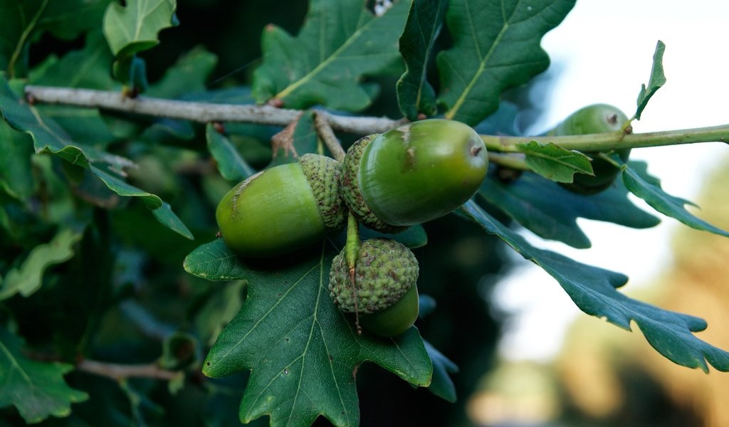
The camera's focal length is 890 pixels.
Query: Let me know how far beyond the acorn in background at (586, 127) the green oak leaf at (561, 207) sits along the viewing direction.
Result: 0.031 m
Query: Estimate the camera's range to the ripe green acorn at (412, 173).
Result: 0.167 m
Query: Range to the point at (24, 146)?
Result: 0.241 m
Query: Identify whichever of the point at (337, 206) and the point at (33, 275) lies farther from the camera.
Result: The point at (33, 275)
Query: Quick one: depth of the point at (325, 58)?
Result: 0.258 m
Query: Estimate, in the real 3D scene, the distance from the ripe green acorn at (412, 173) to the green oak leaf at (561, 207).
Result: 0.076 m
